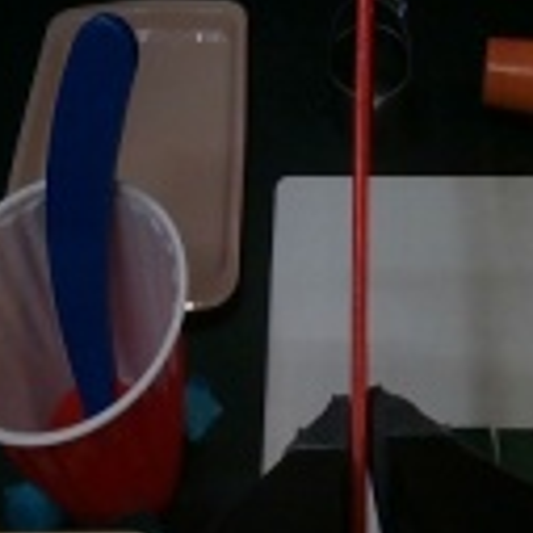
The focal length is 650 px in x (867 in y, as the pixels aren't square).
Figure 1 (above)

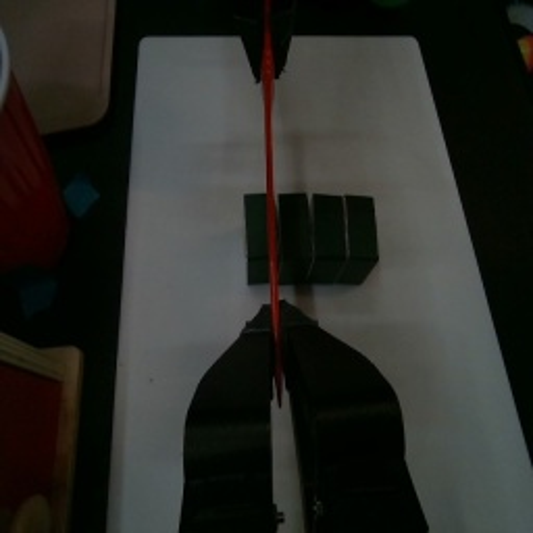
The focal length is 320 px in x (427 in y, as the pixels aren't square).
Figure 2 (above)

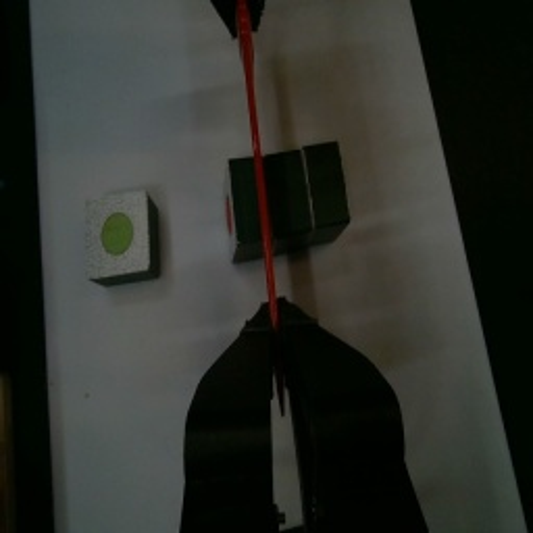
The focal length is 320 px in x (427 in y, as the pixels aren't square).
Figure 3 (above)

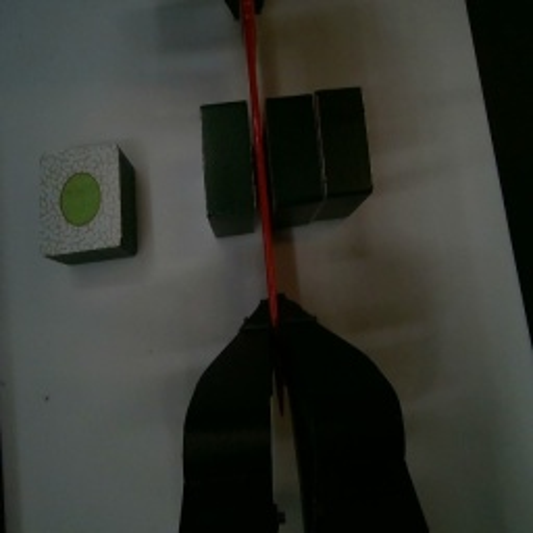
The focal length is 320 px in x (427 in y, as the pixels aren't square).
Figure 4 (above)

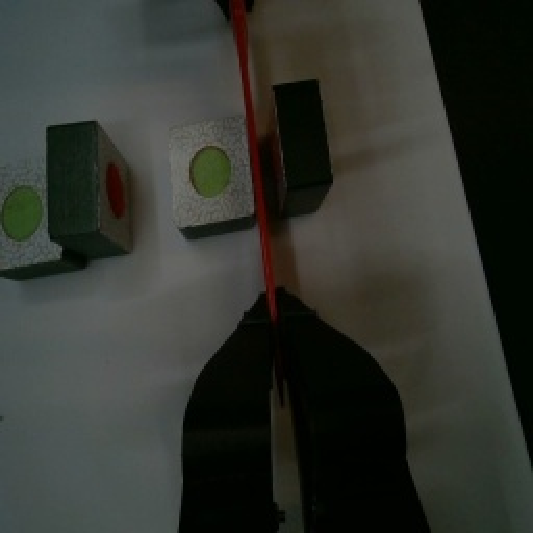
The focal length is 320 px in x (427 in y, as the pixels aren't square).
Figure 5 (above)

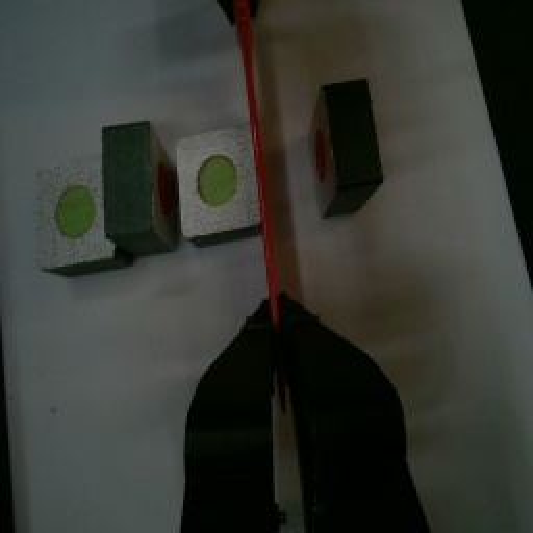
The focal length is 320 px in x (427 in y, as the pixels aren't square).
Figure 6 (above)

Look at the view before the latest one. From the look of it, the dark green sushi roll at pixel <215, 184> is thirteen centimetres from the camera.
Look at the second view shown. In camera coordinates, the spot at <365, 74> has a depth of twenty-nine centimetres.
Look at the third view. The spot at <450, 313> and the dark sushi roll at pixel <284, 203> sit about twelve centimetres from each other.
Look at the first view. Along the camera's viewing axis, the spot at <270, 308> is thirty-seven centimetres out.
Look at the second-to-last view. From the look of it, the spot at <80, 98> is fifteen centimetres from the camera.
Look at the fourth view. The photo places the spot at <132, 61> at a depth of fifteen centimetres.
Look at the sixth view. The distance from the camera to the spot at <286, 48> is sixteen centimetres.
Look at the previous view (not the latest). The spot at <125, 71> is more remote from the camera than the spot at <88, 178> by three centimetres.
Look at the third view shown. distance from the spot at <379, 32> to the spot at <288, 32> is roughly six centimetres
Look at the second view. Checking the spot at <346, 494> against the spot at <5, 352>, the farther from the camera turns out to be the spot at <5, 352>.
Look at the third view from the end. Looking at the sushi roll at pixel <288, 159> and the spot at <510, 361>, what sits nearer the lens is the sushi roll at pixel <288, 159>.
